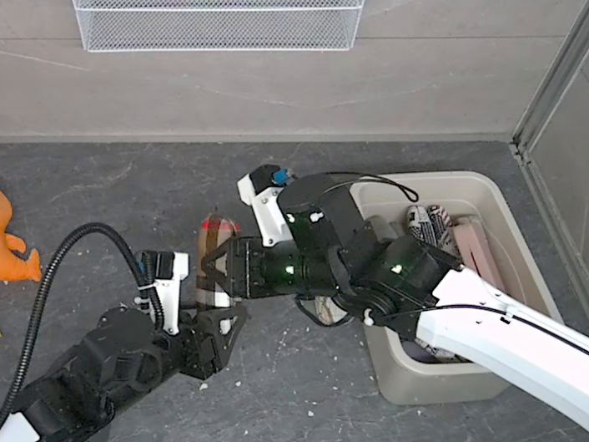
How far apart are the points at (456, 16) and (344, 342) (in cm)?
59.0
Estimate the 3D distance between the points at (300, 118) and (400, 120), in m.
0.208
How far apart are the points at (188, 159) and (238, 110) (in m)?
0.138
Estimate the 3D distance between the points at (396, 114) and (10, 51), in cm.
75.4
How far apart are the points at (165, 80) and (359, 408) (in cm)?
66.9
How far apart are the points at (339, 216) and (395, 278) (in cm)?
7.3
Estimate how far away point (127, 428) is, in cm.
87.2
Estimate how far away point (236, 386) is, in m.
0.907
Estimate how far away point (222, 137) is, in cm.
124.0
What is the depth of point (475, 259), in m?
0.849
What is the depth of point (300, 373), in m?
0.922
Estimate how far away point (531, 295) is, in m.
0.832
